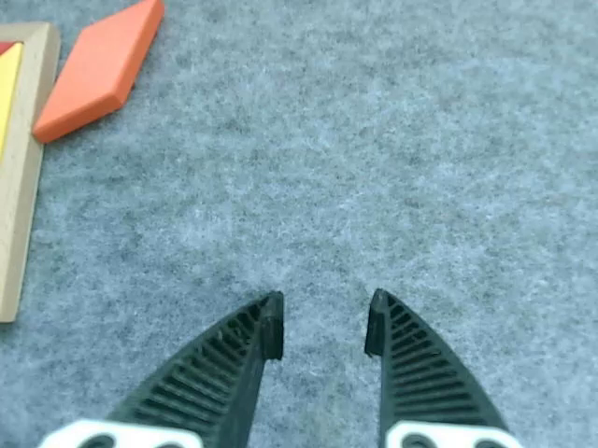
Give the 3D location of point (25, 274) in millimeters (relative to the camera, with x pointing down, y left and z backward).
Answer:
(18, 103, -154)

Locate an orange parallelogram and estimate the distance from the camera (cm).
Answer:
(98, 67), 16.5 cm

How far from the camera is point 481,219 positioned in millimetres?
151

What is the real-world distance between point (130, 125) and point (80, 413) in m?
0.11

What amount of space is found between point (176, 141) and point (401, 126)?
0.287 feet

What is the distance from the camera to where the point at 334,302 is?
5.74 inches

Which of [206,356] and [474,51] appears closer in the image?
[206,356]

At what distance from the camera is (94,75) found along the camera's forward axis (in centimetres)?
16.4

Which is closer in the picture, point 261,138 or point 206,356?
point 206,356

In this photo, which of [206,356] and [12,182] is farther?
[12,182]

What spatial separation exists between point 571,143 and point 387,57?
77 millimetres

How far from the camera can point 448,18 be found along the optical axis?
0.571 feet

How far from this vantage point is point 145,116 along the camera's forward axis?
0.553 ft

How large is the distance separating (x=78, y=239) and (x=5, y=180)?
0.110ft

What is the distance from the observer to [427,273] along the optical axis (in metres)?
0.15

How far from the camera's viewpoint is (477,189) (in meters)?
0.15

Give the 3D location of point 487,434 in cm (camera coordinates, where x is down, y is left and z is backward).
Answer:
(3.6, -3.1, -7.3)

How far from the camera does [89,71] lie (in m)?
0.17
